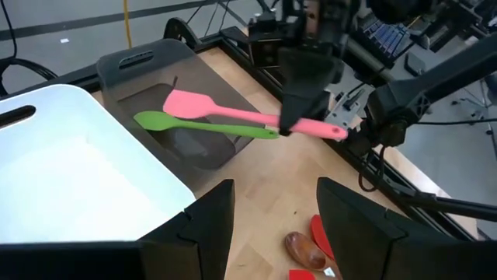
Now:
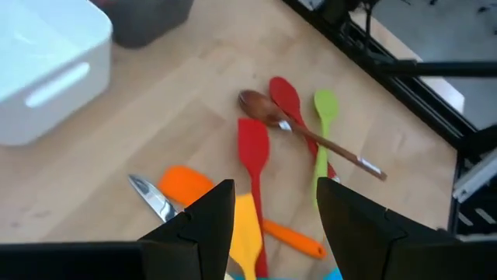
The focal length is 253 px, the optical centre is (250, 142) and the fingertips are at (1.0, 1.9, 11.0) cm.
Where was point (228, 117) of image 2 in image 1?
[276, 263]
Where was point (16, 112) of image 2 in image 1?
out of view
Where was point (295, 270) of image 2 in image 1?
out of view
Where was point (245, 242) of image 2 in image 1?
out of view
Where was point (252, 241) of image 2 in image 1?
out of view
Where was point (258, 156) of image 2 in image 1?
out of view
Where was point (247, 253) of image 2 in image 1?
out of view
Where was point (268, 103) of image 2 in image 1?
[311, 245]
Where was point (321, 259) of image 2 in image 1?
out of view
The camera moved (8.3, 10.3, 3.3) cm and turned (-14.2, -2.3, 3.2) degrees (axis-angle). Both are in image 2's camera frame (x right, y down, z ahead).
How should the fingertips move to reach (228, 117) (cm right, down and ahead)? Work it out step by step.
In image 1: (276, 263)
Lens distortion: small
Without the rotation = (276, 263) rotated by (14.2, 2.3, -3.2) degrees = (288, 192)
Disparity in y = 192 − 117 = 75 px
Pixels from centre = 192 − 142 = 50 px
Depth = (focal length × move down − pixels from centre × move ahead) / disparity = (253 × 10.3 − 50 × 3.3) / 75 = (2605.9 − 165) / 75 = 2440.9 / 75 = 32.5 cm
Right of the camera = (x − centre x) × depth / focal length = (228 − 250) × 32.5 / 253 = -2.8 cm
Down from the camera = (y − centre y) × depth / focal length = (117 − 142) × 32.5 / 253 = -3.2 cm
From the fingertips = (right, down, depth) − fingertips = (-2.8, -3.2, 32.5) − (1.0, 1.9, 11.0) = (-3.8, -5.1, 21.5) cm
Between the fingers? no
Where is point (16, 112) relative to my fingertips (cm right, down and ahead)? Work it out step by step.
In image 1: out of view, so can't triangulate
Depth ≈ 18.8 cm
Right of the camera ≈ -17.6 cm
Down from the camera ≈ -2.3 cm
From the fingertips = (right, down, depth) − fingertips = (-17.6, -2.3, 18.8) − (1.0, 1.9, 11.0) = (-18.6, -4.2, 7.8) cm
Between the fingers? no
